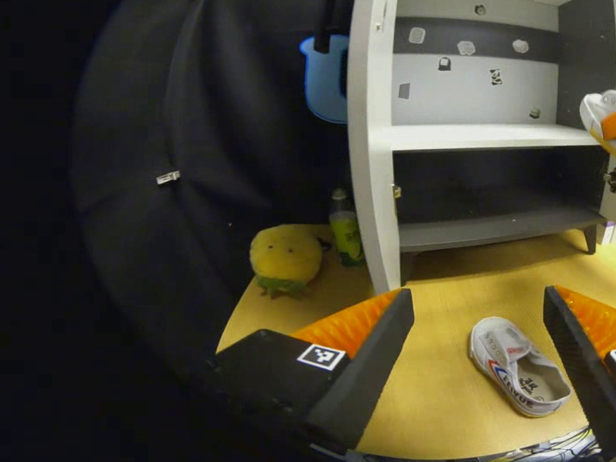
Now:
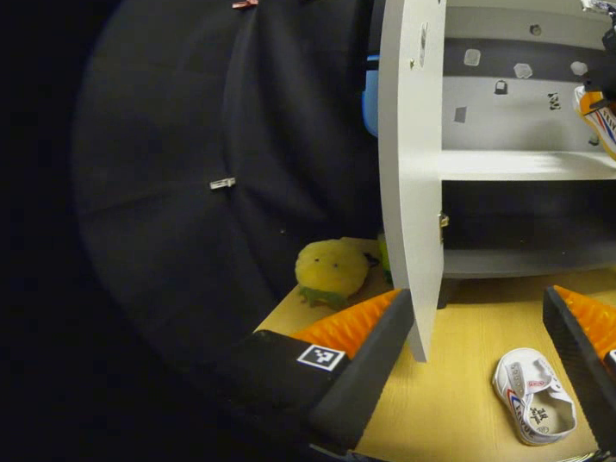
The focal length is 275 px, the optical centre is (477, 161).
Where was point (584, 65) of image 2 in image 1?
[525, 43]
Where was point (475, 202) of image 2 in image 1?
[423, 171]
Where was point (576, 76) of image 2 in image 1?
[518, 53]
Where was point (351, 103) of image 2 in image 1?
[293, 86]
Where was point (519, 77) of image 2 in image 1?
[462, 53]
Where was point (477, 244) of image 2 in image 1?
[428, 214]
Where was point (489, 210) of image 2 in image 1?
[435, 185]
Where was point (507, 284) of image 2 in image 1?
[461, 256]
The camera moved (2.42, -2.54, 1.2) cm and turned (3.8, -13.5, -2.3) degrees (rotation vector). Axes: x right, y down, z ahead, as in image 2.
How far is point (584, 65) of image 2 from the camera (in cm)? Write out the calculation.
Same point in image 1: (525, 43)
Lens distortion: too large to triangulate
Estimated depth ~ 65.8 cm
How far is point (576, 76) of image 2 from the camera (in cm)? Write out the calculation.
Same point in image 1: (518, 53)
Lens distortion: too large to triangulate
Estimated depth ~ 66.2 cm
